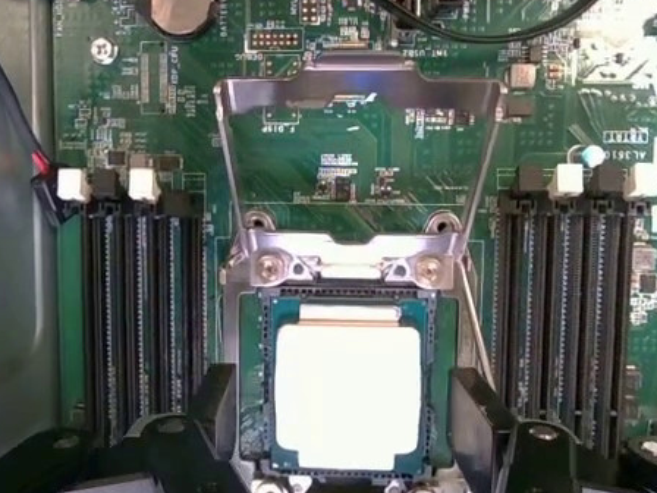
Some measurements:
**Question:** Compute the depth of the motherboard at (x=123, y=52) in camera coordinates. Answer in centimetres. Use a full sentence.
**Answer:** The motherboard at (x=123, y=52) appears at a camera distance of 16.9 centimetres.

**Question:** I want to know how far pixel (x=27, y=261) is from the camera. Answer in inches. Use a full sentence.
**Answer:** The camera is separated from pixel (x=27, y=261) by 6.5 inches.

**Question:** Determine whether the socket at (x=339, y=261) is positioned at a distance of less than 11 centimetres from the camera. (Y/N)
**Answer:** N

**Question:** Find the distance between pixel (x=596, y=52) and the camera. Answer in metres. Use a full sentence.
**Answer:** The z-distance from the camera to pixel (x=596, y=52) is 0.167 metres.

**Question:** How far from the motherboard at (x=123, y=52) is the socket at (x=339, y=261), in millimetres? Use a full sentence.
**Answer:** Going straight from the socket at (x=339, y=261) to the motherboard at (x=123, y=52) covers 91 millimetres.

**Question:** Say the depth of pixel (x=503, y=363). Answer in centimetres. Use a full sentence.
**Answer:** Looking through the camera, pixel (x=503, y=363) is about 17.5 centimetres away.

